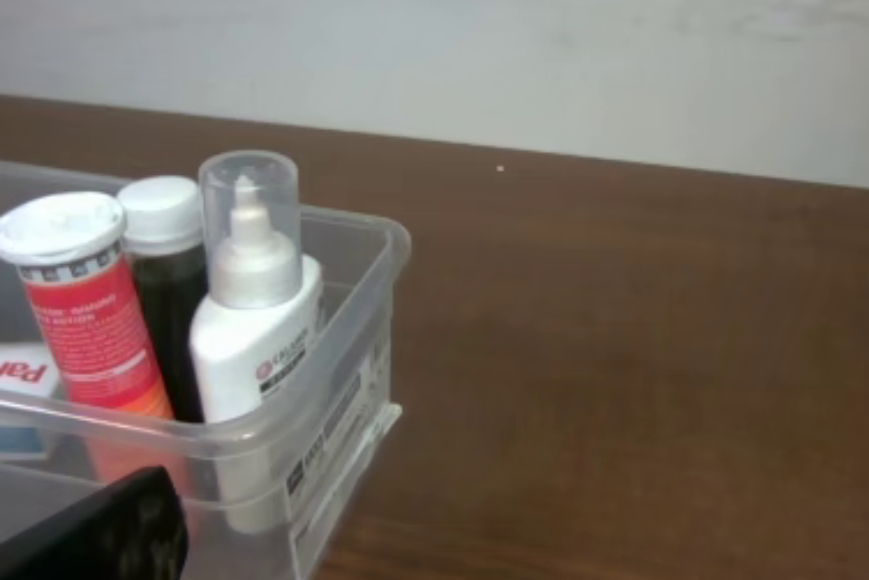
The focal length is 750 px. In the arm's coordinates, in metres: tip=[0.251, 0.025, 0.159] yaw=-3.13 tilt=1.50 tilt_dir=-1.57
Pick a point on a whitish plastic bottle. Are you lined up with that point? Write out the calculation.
Whitish plastic bottle: at (255, 329)
Where the gripper would land, going straight down: below the picture
Offset right in the picture ≈ -0.090 m
Offset up in the picture ≈ 0.133 m
Picture right, in the arm's axes = (cos(yaw), sin(yaw)) = (cos(-3.13), sin(-3.13)) = (-1.000, -0.012)
Picture up, in the arm's axes = (-sin(yaw), cos(yaw)) = (0.012, -1.000)
Move = offset right * picture right + offset up * picture up = -0.090 * (-1.000, -0.012) + 0.133 * (0.012, -1.000) = (0.092, -0.132) m
Target = tip + move = (0.251, 0.025) + (0.092, -0.132) = (0.343, -0.107) m
Length of the move = sqrt(0.092^2 + (-0.132)^2) = 0.161 m
Lined up (within 0.02 m)? 0.161 >= 0.02, so no
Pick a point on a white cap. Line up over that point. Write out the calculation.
White cap: at (162, 199)
Where the gripper would land, going straight down: below the picture
Offset right in the picture ≈ -0.140 m
Offset up in the picture ≈ 0.184 m
Picture right, in the arm's axes = (cos(yaw), sin(yaw)) = (cos(-3.13), sin(-3.13)) = (-1.000, -0.012)
Picture up, in the arm's axes = (-sin(yaw), cos(yaw)) = (0.012, -1.000)
Move = offset right * picture right + offset up * picture up = -0.140 * (-1.000, -0.012) + 0.184 * (0.012, -1.000) = (0.142, -0.182) m
Target = tip + move = (0.251, 0.025) + (0.142, -0.182) = (0.393, -0.157) m
Length of the move = sqrt(0.142^2 + (-0.182)^2) = 0.231 m
Already lined up (within 0.02 m)? 0.231 >= 0.02, so no
